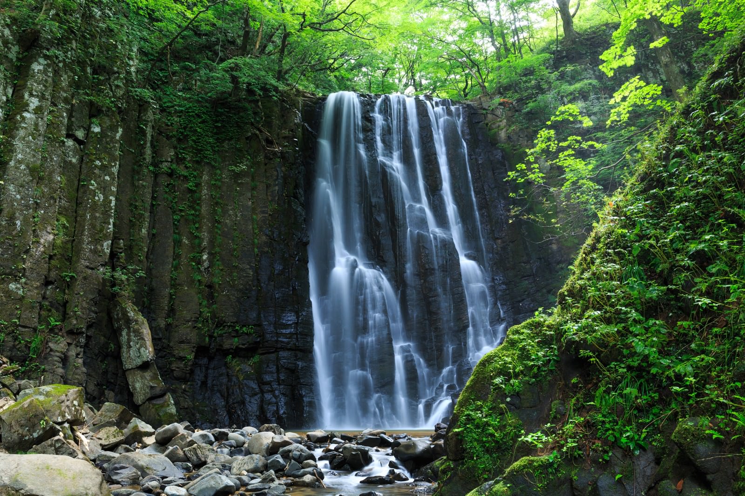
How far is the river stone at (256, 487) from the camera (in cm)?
601.2
